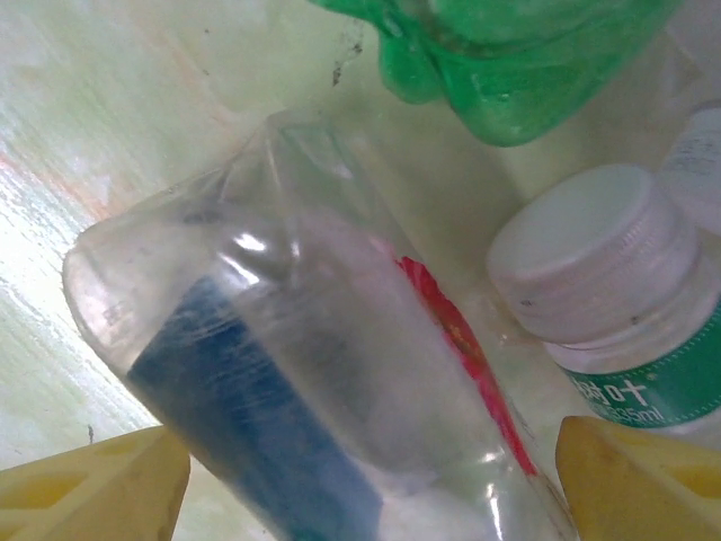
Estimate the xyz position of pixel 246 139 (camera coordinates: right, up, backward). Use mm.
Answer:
(-27, 30, -99)

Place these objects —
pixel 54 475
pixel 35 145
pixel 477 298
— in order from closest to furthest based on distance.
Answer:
pixel 54 475
pixel 35 145
pixel 477 298

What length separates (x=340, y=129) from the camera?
0.102m

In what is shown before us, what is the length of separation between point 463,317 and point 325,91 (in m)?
0.069

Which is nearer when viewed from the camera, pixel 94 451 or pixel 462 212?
pixel 94 451

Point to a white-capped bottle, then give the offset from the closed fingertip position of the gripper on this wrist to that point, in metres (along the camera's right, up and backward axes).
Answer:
(608,282), offset (0.045, 0.034, 0.011)

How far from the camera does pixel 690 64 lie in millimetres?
110

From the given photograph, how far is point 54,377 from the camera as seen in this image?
0.109 metres

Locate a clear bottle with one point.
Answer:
(304,372)

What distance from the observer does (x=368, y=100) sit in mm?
101

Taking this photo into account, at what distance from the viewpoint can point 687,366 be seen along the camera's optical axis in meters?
0.086

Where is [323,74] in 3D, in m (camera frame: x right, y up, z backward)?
(-0.009, 0.044, -0.097)

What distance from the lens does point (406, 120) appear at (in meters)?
0.103

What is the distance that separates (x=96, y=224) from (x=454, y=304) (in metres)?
0.091

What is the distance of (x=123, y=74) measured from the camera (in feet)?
0.299

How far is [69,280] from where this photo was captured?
0.101 metres

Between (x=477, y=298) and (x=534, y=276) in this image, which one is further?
(x=477, y=298)

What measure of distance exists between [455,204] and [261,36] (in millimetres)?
59

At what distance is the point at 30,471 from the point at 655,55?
158mm
